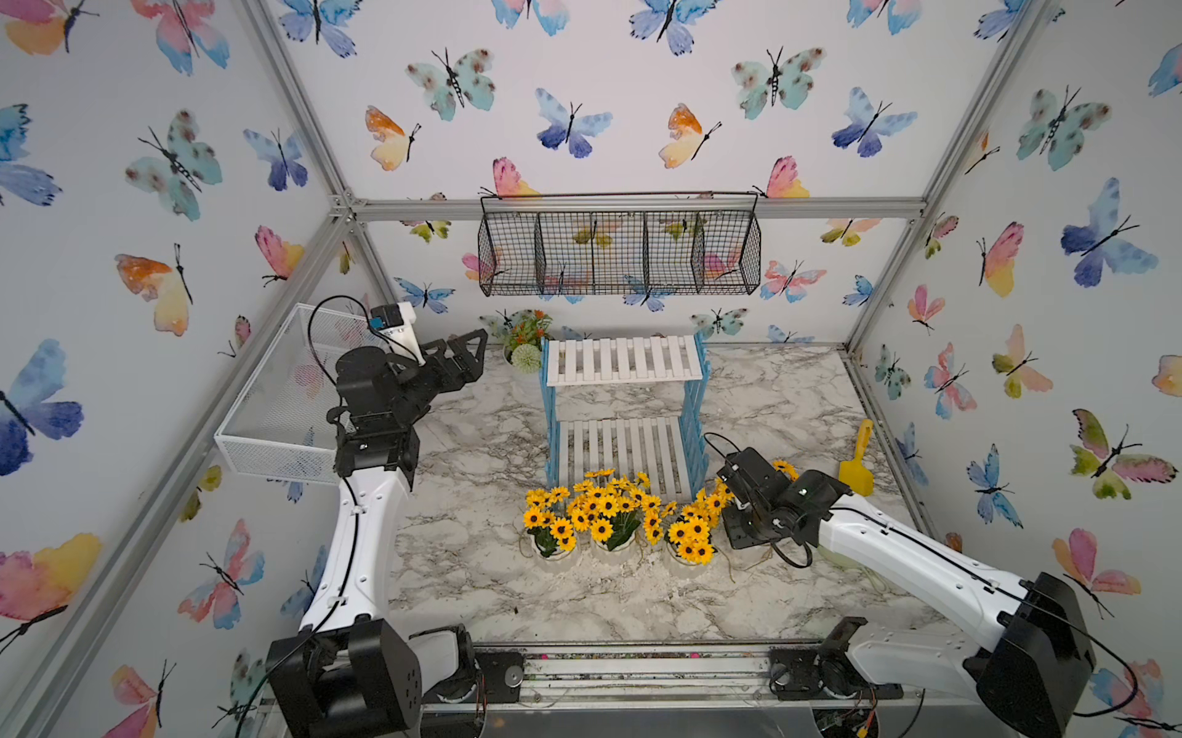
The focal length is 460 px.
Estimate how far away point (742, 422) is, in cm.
108.5
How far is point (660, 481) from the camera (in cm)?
97.3
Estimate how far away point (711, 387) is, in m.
1.150
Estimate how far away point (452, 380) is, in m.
0.656
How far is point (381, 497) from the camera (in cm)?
50.0
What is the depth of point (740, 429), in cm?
107.1
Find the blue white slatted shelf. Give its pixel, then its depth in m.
(635, 407), 1.114 m
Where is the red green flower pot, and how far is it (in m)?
(522, 352), 0.993 m
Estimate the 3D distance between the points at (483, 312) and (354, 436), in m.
0.675
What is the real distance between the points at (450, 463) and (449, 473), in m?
0.023
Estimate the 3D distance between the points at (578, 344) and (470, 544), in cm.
44.1
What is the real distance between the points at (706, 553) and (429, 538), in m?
0.534
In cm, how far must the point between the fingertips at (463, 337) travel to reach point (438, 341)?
4.7
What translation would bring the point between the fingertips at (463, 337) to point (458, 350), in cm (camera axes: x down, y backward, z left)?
2.9, 9.1, -2.2
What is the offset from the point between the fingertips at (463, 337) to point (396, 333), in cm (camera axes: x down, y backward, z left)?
0.6, 10.0, 6.2
